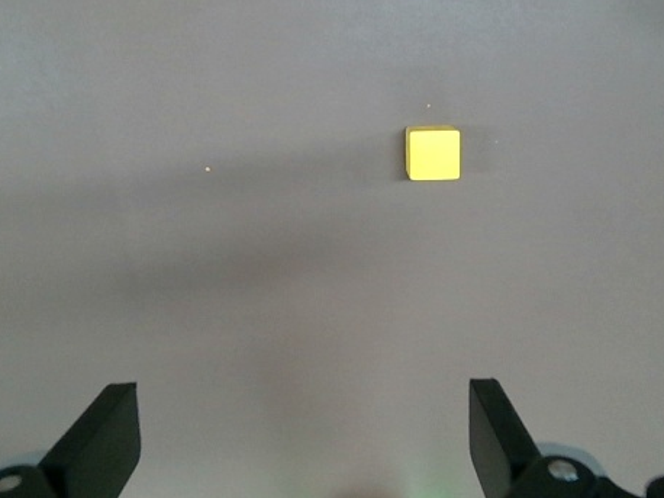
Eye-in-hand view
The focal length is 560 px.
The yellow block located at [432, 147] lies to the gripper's right.
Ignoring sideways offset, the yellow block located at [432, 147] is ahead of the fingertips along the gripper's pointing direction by 39.2 cm.
